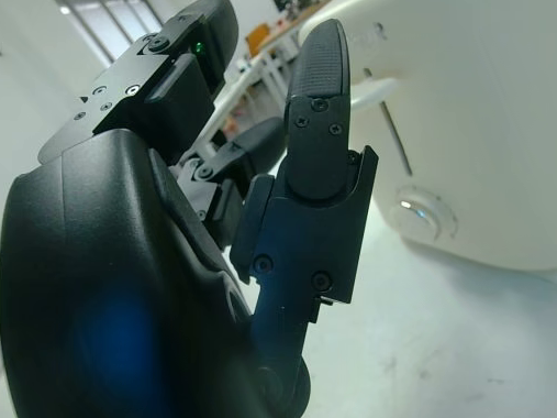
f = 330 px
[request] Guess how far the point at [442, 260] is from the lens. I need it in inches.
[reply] About 9.1 inches.
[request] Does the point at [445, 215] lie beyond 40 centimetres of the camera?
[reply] no
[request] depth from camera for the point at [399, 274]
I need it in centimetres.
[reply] It's 24.1 centimetres away.
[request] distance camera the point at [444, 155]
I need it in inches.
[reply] Close to 6.6 inches.
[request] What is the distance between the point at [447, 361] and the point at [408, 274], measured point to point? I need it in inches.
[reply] Approximately 2.7 inches.
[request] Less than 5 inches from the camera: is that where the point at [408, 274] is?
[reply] no
